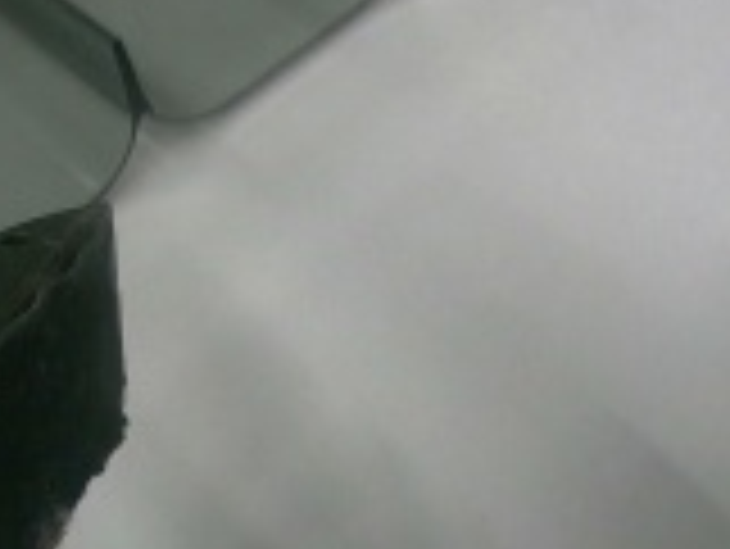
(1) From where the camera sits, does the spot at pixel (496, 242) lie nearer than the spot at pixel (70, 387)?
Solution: No
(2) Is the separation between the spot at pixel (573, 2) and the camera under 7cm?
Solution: No
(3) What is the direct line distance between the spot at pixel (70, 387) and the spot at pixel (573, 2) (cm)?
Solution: 12.2
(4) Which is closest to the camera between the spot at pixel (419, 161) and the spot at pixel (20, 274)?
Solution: spot at pixel (20, 274)
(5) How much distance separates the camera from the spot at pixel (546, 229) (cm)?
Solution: 14.4
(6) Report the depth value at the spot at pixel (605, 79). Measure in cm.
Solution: 16.0
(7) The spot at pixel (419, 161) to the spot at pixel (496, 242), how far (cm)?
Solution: 2.0
